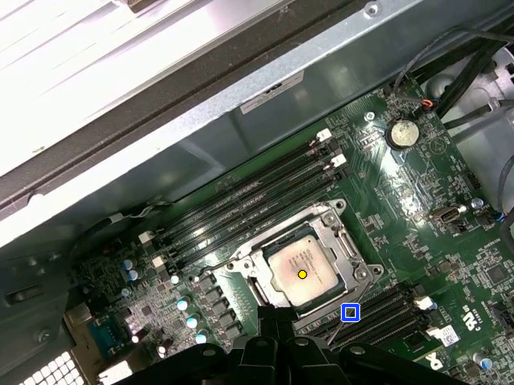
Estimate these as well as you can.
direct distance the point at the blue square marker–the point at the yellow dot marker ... 0.041 metres
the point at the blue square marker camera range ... 0.214 metres
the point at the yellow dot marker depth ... 0.230 metres
